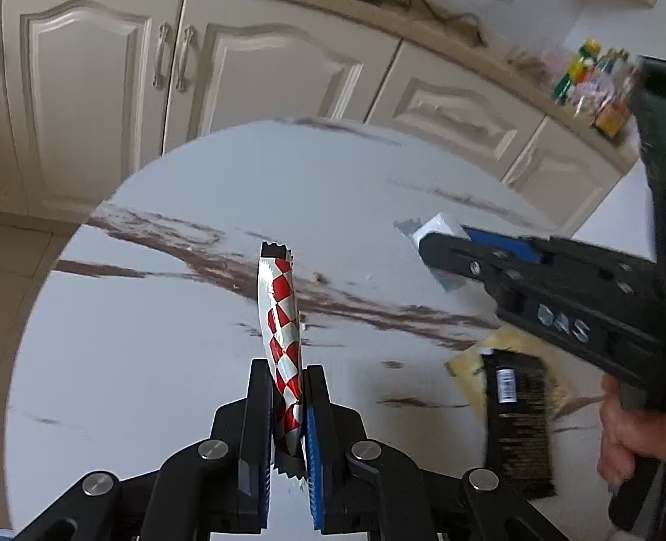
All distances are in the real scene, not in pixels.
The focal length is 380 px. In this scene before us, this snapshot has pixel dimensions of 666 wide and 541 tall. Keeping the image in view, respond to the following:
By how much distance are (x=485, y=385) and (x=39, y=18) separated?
931 millimetres

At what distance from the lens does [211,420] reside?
0.152 meters

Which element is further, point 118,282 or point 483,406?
point 483,406

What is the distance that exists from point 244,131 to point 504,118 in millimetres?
753

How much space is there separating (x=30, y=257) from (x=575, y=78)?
1.686 metres

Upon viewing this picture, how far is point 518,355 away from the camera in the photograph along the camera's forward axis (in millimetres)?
251

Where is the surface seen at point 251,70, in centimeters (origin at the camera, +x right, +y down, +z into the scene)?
(-15.2, -40.1, 68.9)

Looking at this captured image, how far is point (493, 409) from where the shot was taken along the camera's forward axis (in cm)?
21.3

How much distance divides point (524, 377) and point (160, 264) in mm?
244

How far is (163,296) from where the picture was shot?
7.19 inches

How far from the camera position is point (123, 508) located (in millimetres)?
56

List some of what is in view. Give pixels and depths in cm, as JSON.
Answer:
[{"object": "red-and-white checked wrapper", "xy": [281, 327], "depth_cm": 10.1}]

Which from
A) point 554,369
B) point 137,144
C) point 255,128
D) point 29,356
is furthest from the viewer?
point 137,144

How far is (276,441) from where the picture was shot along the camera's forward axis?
0.321 ft

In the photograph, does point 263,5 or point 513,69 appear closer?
point 263,5

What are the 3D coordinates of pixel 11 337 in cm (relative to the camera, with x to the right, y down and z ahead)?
(-79.1, 16.7, 71.0)

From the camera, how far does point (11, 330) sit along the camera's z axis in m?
0.720

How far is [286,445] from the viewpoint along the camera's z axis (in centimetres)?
9.6
